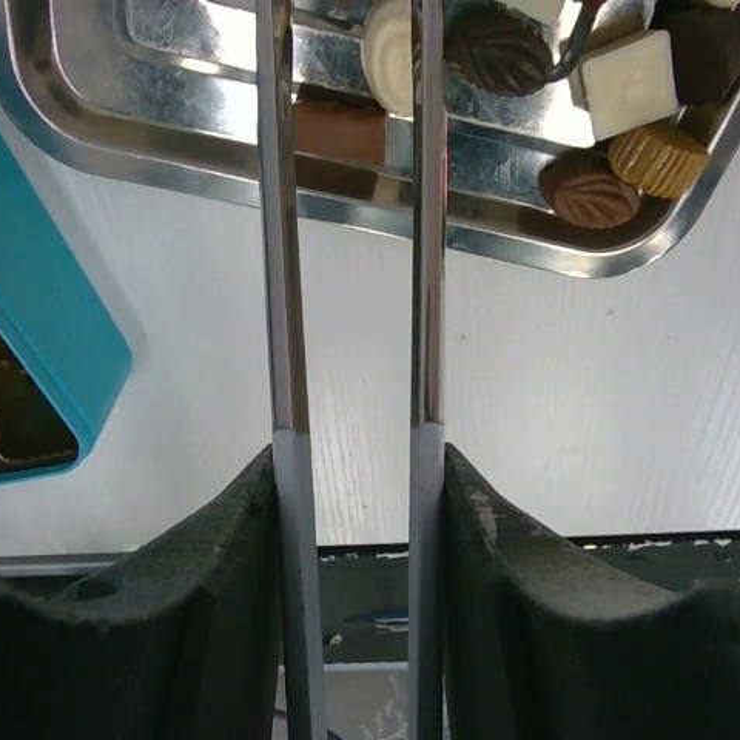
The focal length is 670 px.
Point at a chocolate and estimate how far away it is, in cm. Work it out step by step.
Pixel: (588, 196)
Edge pixels: (552, 162), (621, 224)
Size in pixels = sqrt((621 - 552)**2 + (224 - 162)**2) = 93 px
Physical size ~ 3.4 cm
Depth = focal length * physical size / size in pixels = 670 * 3.4 / 93 = 24.5 cm
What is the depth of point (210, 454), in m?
0.348
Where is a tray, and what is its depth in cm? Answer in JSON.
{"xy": [121, 76], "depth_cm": 23.3}
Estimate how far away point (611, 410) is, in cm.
32.1
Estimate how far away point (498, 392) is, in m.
0.317
